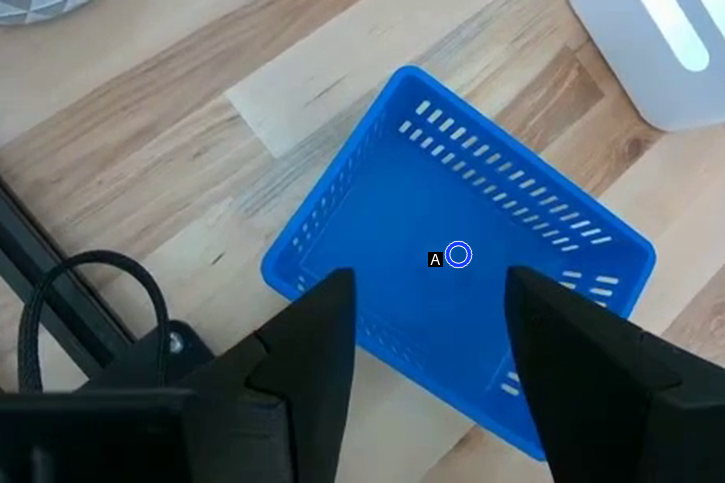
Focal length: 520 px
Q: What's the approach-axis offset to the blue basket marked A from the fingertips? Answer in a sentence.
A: The approach depth from the fingertips to the blue basket marked A is about 15.9 cm.
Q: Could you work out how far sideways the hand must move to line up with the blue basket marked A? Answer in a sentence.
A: Taken left-right from the claw, the blue basket marked A is located 3.0 cm right.
